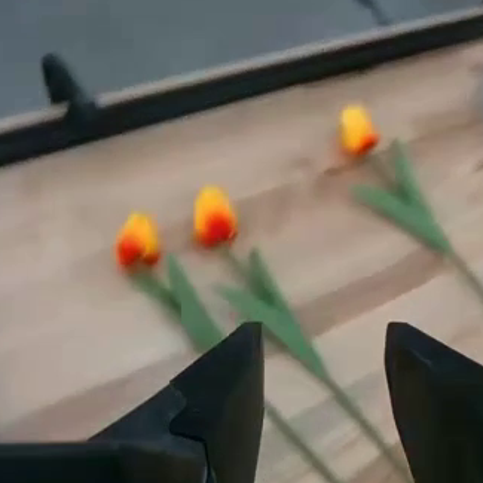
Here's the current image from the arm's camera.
Can you measure the yellow-orange tulip seen at (214, 216) to the smooth green stem seen at (324, 473)? A rough figure will do. Close to 20 cm.
Whats the length of the yellow-orange tulip seen at (214, 216)
A rough figure will do. I'd say 5 cm.
will need to grip the yellow-orange tulip seen at (214, 216), how wide is it
A rough figure will do. 3 cm
